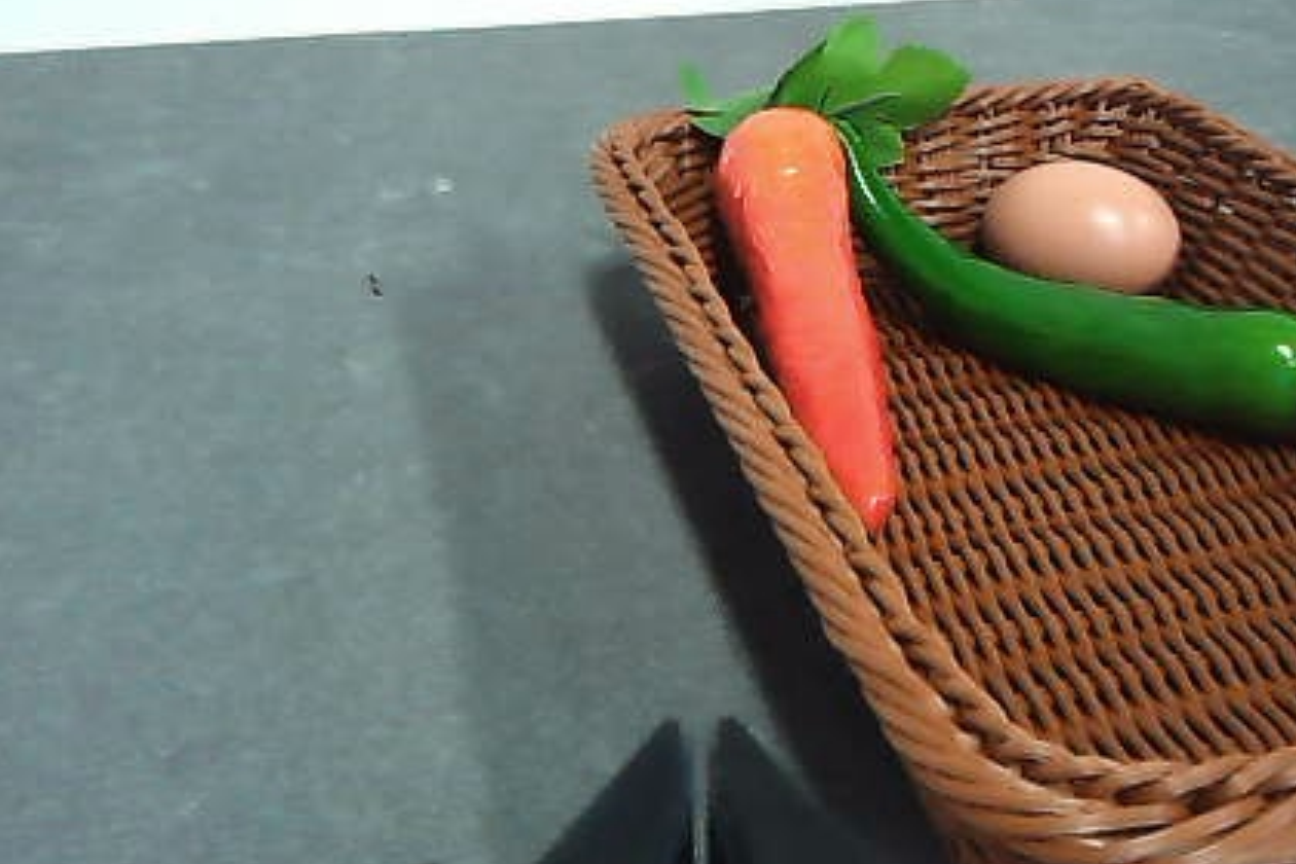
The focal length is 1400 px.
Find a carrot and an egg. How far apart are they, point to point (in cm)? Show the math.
Carrot: pixel (779, 180), depth ≈ 38.9 cm
Egg: pixel (1066, 220), depth ≈ 41.7 cm
Offset in the image plane ≈ 8.7 cm
Depth offset = 41.7 - 38.9 = 2.8 cm
Distance = √(offset in the image plane² + depth offset²) = √(8.7² + 2.8²) = 9.1 cm
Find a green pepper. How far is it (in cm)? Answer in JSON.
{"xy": [1251, 371], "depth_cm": 34.9}
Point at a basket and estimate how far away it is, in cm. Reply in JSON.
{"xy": [1189, 680], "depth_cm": 29.8}
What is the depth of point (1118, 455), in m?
0.368
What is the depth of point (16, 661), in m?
0.316
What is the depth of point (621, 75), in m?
0.663
